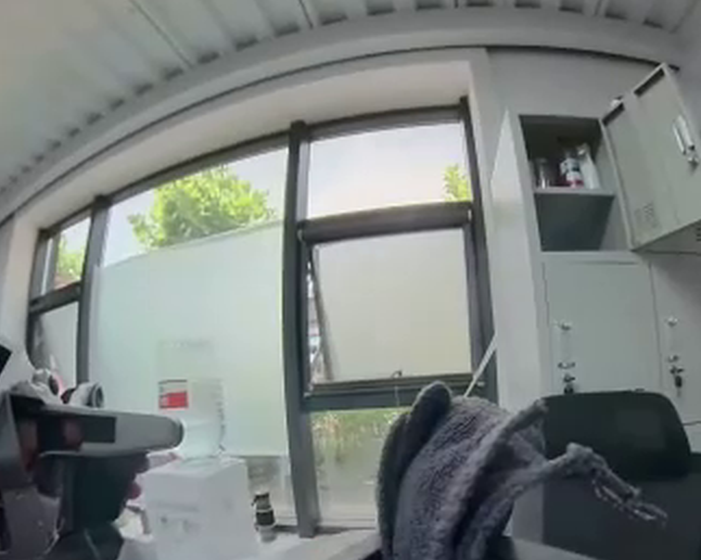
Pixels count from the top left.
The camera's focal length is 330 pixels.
Out of pixel (263,370) and the chair, which is closer in? Don't guess: give "can't see it" if it isn't shown. -> Should be the chair.
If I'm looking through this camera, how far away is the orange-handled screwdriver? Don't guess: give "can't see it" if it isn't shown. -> can't see it
Looking at this photo, what's the depth of pixel (634,402)? -> About 46.5 centimetres from the camera.
Tell me the distance from the viewpoint to pixel (361,248). -> Estimated at 177.8 centimetres.
